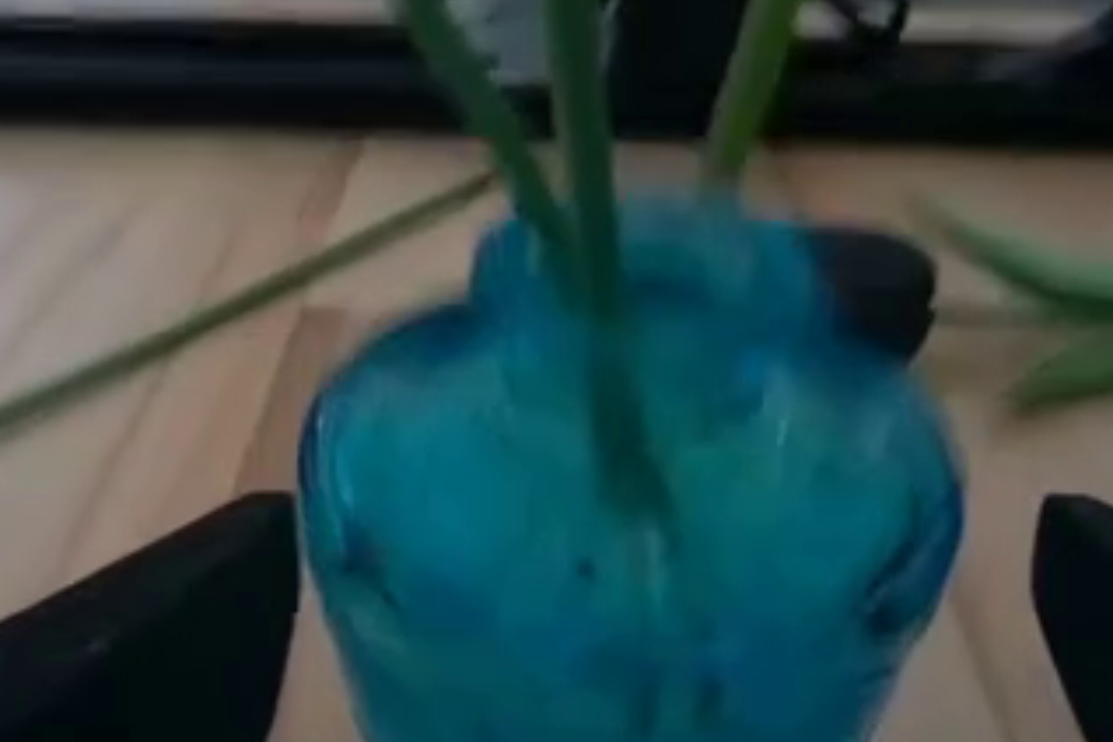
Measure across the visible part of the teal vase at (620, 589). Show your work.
Real size ≈ 5.5 cm
Edge pixels: (321, 596), (944, 582)
Size in the image = √((944 - 321)² + (596 - 582)²) = 623 px
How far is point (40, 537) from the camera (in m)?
0.217
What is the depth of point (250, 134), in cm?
38.6
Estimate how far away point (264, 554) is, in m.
0.095
